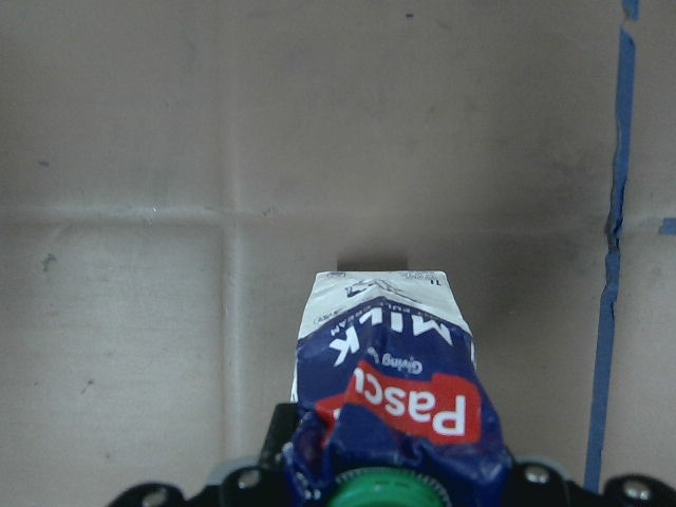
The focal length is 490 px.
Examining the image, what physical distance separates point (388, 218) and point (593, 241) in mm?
125

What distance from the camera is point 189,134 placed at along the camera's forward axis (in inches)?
11.72

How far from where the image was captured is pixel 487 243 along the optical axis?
0.986ft

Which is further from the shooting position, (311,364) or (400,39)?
(400,39)

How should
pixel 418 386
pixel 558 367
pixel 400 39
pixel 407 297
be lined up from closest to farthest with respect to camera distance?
pixel 418 386
pixel 407 297
pixel 400 39
pixel 558 367

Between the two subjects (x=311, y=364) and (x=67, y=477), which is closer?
(x=311, y=364)

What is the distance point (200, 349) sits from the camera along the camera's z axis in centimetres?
31.4

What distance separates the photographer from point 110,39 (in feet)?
0.959

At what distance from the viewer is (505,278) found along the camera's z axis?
0.993 ft

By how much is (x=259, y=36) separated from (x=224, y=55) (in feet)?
0.077

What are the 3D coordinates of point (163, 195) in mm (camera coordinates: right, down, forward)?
(-109, -35, 303)

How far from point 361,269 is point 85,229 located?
0.573 feet

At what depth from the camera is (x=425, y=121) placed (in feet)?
0.961

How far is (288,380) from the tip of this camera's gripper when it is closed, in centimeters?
16.3

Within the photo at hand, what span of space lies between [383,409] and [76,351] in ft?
0.865

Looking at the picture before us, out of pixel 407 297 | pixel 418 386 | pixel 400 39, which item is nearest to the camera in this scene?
pixel 418 386

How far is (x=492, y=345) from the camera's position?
1.011ft

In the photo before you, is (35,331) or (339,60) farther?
(35,331)

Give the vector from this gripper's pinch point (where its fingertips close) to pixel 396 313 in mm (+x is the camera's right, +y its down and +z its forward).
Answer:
(8, -37, 9)

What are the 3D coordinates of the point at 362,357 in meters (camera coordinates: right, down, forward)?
(0.007, 0.030, 0.143)

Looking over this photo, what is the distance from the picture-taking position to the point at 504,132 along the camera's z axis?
0.292 m

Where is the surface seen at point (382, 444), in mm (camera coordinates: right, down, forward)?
(10, 45, 115)

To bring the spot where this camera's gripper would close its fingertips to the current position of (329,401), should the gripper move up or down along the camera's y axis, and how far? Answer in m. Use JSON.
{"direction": "up", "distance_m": 0.018}

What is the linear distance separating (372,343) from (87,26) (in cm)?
26.9

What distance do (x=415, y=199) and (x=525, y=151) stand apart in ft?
0.232

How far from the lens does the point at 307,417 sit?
0.128 metres

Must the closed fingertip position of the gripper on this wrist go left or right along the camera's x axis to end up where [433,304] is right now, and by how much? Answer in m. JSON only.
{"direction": "right", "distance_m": 0.024}
